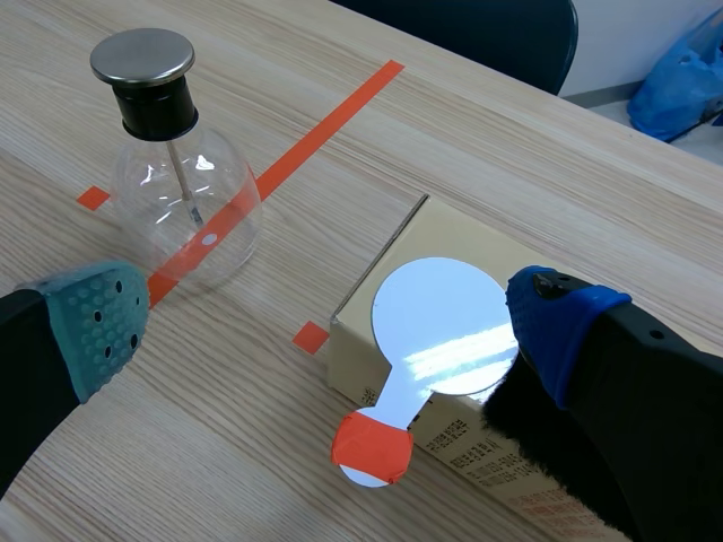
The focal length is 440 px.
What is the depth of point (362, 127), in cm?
43.4
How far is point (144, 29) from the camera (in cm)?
23.1
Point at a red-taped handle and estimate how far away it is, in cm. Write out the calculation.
Location: (373, 446)
Edge pixels: (336, 434), (409, 461)
Apparent span = √((409 - 336)² + (461 - 434)²) = 78 px
Actual span ≈ 3.1 cm
Distance = focal length × actual span / apparent span = 440 × 3.1 / 78 = 17.5 cm
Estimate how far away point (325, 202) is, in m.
0.378
